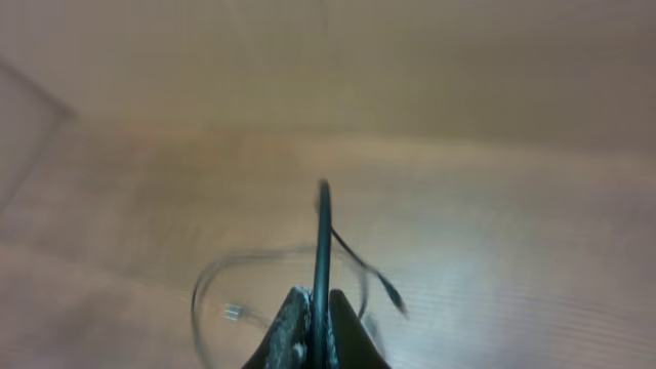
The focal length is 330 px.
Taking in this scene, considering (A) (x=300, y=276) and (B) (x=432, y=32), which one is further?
(A) (x=300, y=276)

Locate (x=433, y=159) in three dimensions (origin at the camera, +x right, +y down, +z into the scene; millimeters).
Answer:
(194, -42, 598)

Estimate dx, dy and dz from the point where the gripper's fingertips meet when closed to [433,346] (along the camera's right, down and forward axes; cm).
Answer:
(15.3, 19.7, 37.2)

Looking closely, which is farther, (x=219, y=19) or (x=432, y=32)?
(x=219, y=19)

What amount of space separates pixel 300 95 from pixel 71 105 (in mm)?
742

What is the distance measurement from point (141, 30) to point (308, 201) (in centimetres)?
42.6

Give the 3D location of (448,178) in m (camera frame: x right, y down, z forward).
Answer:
(0.213, -0.007, 0.574)

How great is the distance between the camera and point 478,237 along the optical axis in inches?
20.36

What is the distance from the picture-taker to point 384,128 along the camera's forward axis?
655 millimetres

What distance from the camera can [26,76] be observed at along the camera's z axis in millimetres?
850

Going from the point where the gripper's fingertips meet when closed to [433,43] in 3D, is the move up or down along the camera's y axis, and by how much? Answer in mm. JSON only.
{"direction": "up", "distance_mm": 229}

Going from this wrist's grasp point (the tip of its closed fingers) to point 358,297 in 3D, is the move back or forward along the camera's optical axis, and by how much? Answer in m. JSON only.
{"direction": "forward", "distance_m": 0.430}

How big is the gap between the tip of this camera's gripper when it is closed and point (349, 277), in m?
0.465

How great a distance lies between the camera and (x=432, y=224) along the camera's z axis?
21.46 inches

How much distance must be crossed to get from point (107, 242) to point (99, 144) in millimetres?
307

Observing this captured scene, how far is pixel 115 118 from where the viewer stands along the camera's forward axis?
90.4cm

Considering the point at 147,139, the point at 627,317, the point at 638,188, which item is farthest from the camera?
the point at 147,139

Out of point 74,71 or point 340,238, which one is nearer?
point 340,238

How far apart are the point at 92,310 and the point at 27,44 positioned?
58.6 centimetres

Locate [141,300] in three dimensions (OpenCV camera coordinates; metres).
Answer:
(-0.346, 0.224, 0.624)

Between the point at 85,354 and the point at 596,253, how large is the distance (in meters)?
0.863

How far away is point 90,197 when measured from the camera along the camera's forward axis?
31.05 inches

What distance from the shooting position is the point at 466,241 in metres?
0.519

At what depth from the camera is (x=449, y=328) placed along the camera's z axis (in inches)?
18.58

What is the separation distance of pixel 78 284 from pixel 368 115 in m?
0.686

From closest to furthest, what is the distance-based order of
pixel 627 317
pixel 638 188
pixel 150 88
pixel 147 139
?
pixel 627 317, pixel 638 188, pixel 150 88, pixel 147 139

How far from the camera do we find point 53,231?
30.33 inches
